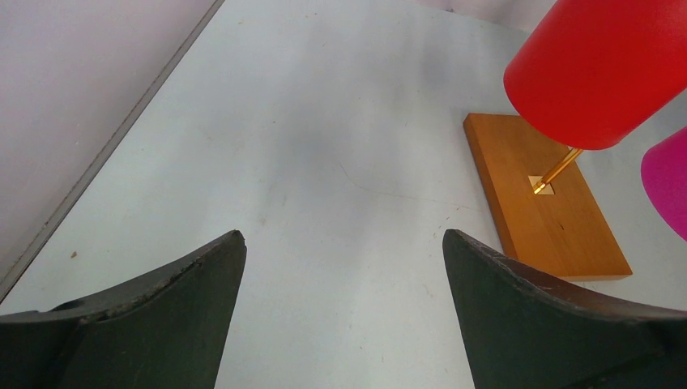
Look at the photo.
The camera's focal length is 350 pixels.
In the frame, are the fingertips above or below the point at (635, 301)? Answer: above
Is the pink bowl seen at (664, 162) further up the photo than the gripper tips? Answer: yes
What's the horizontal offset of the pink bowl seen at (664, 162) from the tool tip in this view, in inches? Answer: 6.8 in to the right
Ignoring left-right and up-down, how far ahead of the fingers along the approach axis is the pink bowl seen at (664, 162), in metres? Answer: 0.049 m
